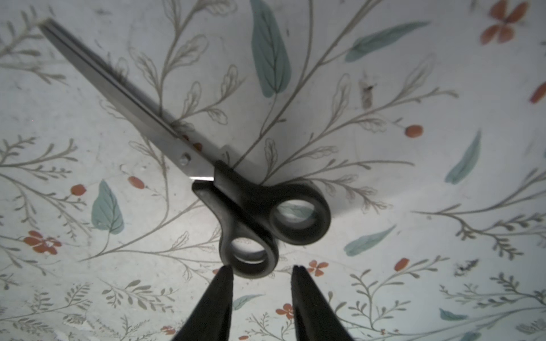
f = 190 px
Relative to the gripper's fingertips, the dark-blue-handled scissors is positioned 0.3 in to the left, 1.2 in up and 0.4 in forward.
